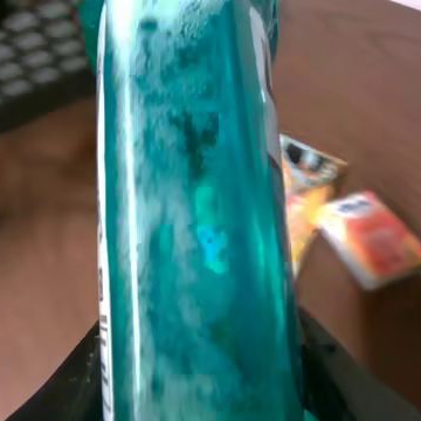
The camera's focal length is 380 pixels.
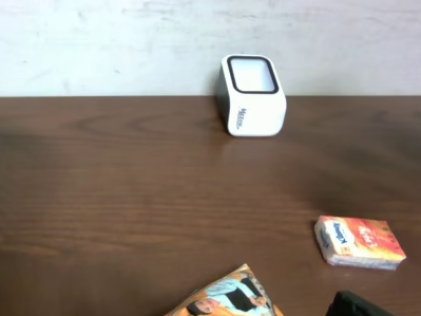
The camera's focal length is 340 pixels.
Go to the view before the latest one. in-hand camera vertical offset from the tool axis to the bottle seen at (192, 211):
4.4 cm up
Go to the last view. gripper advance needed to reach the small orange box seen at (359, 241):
22.2 cm
